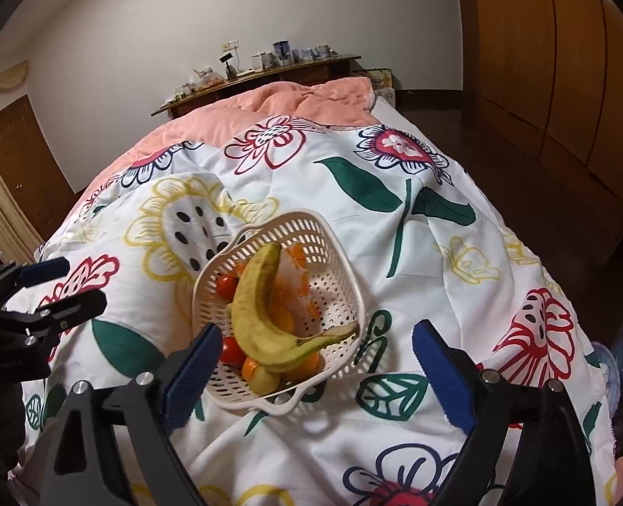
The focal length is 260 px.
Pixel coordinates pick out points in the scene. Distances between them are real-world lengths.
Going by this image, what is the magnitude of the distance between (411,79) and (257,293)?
3.14 meters

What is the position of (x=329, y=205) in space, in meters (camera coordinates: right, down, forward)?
(0.024, -0.062, 0.329)

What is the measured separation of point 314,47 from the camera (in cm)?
201.2

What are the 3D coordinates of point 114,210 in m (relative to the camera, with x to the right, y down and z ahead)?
(-0.302, -0.065, 0.309)

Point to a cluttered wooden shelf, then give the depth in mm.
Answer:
[260, 72], 1929 mm

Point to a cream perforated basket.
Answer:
[341, 261]

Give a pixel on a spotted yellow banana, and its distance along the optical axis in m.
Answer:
[252, 311], 0.193 m

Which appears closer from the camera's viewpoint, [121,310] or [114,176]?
[121,310]

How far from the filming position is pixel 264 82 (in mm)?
1977

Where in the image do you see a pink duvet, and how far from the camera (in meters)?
[277, 100], 0.857 meters

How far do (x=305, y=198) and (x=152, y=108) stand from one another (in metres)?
3.00

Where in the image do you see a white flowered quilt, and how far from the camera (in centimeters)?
(445, 269), 24.9 centimeters

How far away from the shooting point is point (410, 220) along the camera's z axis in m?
0.28

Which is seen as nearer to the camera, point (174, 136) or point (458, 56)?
point (174, 136)

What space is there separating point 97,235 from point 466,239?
20.15 inches

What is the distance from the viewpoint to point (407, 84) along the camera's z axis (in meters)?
2.35

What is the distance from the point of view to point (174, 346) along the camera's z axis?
0.20m

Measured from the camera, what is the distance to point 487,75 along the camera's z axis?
1264mm

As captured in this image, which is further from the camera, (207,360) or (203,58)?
(203,58)

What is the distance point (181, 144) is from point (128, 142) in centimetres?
300.2

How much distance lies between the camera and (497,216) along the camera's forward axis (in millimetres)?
428

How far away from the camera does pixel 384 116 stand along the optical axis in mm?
832
